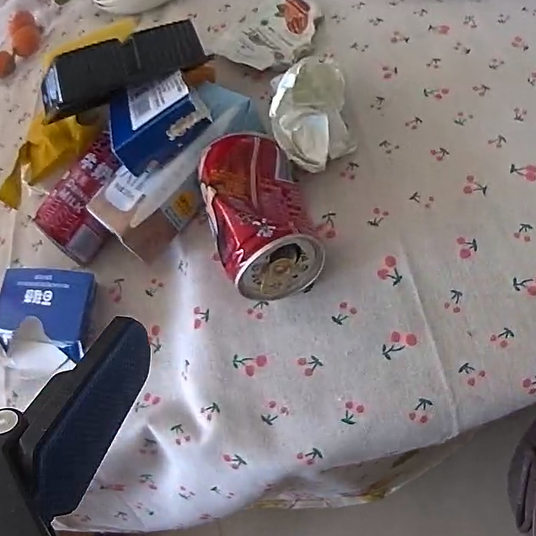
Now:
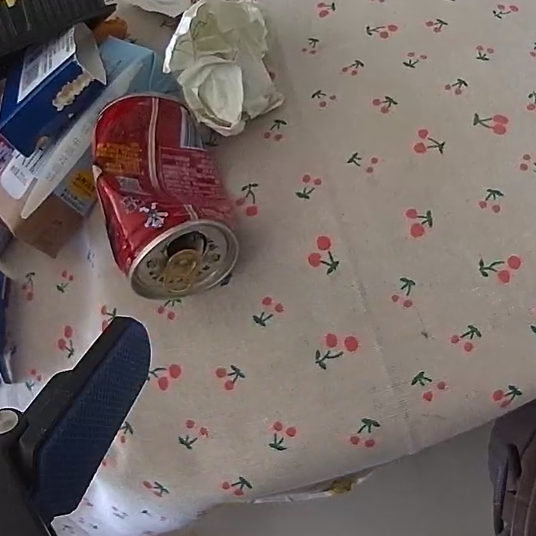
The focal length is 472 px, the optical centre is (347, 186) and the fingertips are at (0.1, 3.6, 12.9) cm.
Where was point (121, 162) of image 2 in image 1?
[230, 186]
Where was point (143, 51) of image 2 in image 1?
[239, 97]
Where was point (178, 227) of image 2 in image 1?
[281, 239]
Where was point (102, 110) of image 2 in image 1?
[210, 143]
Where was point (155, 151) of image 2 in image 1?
[255, 180]
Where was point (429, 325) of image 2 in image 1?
[473, 326]
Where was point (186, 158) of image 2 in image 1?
[279, 188]
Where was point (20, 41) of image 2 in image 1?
[128, 78]
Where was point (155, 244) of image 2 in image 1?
[262, 252]
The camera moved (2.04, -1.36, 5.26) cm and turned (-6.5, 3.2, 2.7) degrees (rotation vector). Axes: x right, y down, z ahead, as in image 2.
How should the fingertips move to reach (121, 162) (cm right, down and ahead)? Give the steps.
Same point in image 1: (230, 186)
Lens distortion: too large to triangulate
Estimated depth ≈ 17.5 cm
Right of the camera ≈ -9.1 cm
Down from the camera ≈ -1.0 cm
Offset = (right, down, depth) - fingertips = (-9.1, -1.0, 17.5) - (0.1, 3.6, 12.9) = (-9.2, -4.6, 4.6) cm
Between the fingers? no
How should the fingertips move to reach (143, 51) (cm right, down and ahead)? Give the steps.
Same point in image 1: (239, 97)
Lens distortion: too large to triangulate
Estimated depth ≈ 22.4 cm
Right of the camera ≈ -10.7 cm
Down from the camera ≈ -7.1 cm
Offset = (right, down, depth) - fingertips = (-10.7, -7.1, 22.4) - (0.1, 3.6, 12.9) = (-10.8, -10.7, 9.5) cm
Between the fingers? no
